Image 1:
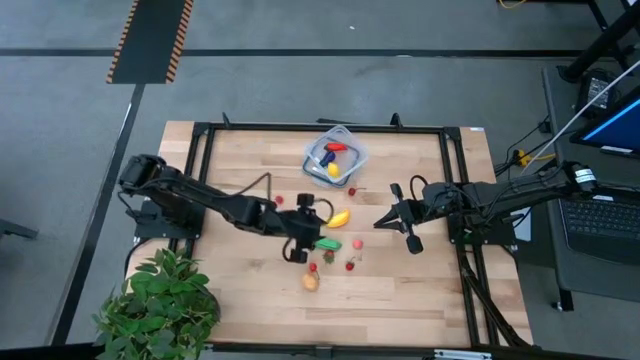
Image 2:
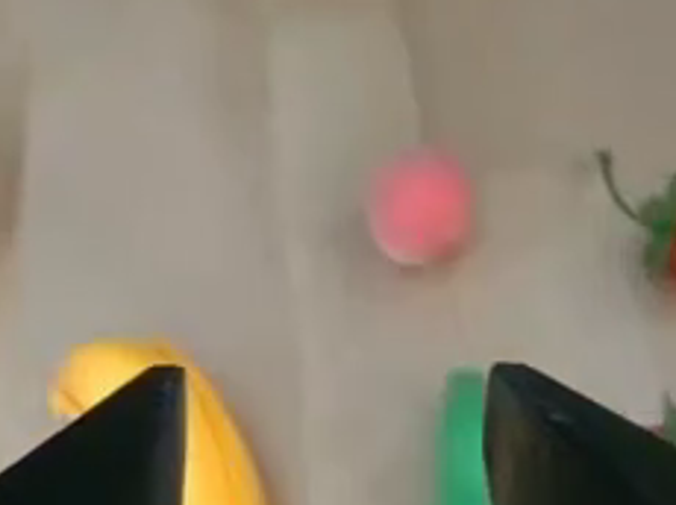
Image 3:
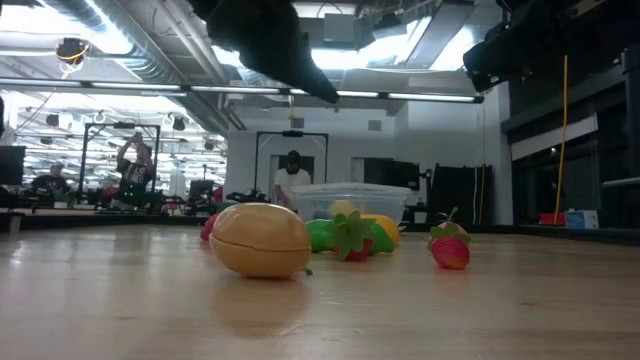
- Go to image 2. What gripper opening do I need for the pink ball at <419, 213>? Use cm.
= 2.9
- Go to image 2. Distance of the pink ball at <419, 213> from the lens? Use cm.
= 26.5
